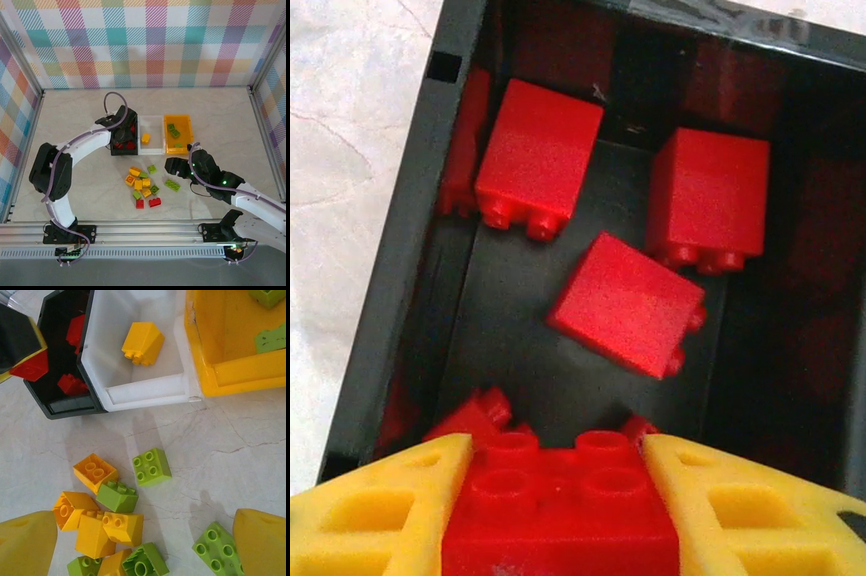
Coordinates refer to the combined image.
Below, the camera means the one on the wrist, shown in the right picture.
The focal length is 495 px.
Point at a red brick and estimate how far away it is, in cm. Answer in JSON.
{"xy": [563, 545], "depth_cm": 5.9}
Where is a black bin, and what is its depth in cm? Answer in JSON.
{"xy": [393, 275], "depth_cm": 10.4}
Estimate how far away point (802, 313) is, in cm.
13.7
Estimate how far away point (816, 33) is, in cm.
11.9
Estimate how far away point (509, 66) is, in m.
0.148
